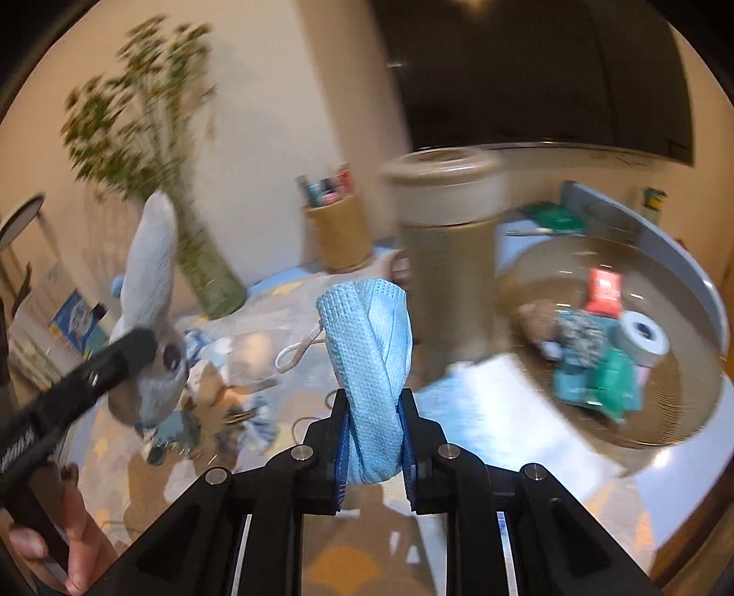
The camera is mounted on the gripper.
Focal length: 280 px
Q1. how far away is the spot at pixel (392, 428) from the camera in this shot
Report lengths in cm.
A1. 10.1 cm

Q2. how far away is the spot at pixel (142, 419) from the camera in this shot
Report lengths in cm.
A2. 10.8 cm

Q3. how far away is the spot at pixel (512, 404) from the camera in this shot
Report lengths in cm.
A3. 16.5 cm

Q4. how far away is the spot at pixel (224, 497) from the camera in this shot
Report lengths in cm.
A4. 5.6 cm

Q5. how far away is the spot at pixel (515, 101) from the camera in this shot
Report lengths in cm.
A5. 27.2 cm

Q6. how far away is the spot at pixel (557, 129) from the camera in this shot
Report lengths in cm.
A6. 29.6 cm

